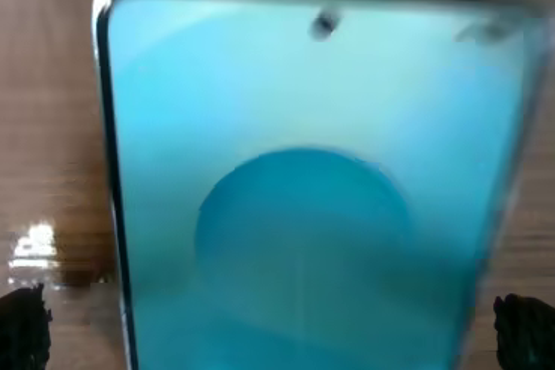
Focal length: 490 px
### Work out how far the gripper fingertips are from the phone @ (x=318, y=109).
Approx. 4.3 cm.

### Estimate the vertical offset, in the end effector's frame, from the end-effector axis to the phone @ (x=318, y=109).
4.2 cm up.

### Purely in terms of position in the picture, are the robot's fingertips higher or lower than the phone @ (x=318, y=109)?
Lower.

